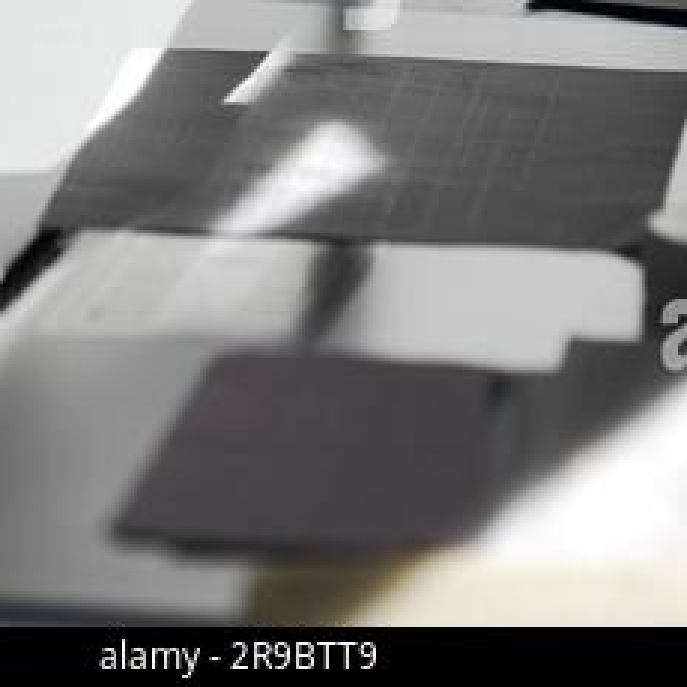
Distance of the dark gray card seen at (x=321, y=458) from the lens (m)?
1.126
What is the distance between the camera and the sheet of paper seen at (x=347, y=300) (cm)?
120.9
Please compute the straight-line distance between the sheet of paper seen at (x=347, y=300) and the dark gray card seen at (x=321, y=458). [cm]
9.1
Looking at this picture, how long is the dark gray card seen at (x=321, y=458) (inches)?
3.9
